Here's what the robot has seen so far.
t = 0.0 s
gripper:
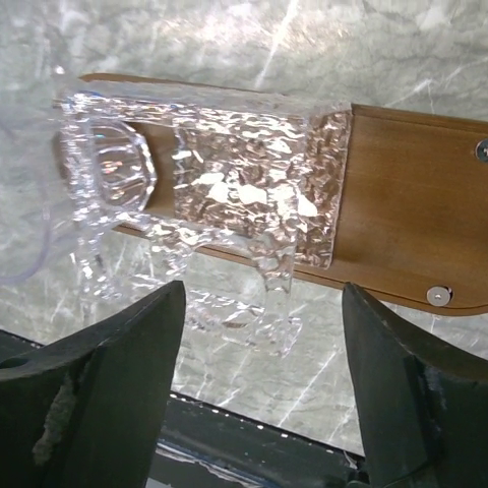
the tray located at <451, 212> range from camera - 0.196 meters.
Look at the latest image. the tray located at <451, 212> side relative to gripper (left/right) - Right.
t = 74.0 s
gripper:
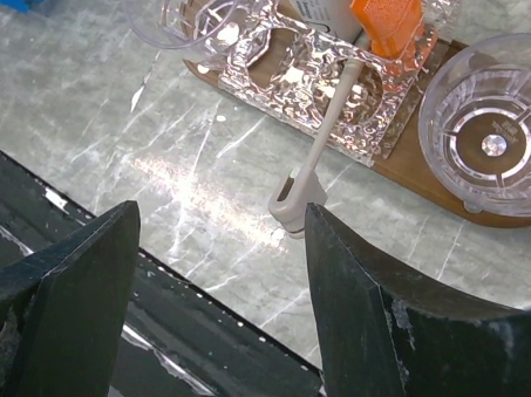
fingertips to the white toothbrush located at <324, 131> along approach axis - 0.079 meters.
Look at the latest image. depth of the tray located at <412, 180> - 0.304 meters.
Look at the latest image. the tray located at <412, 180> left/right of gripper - Right.
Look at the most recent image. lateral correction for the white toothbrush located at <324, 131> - Right.
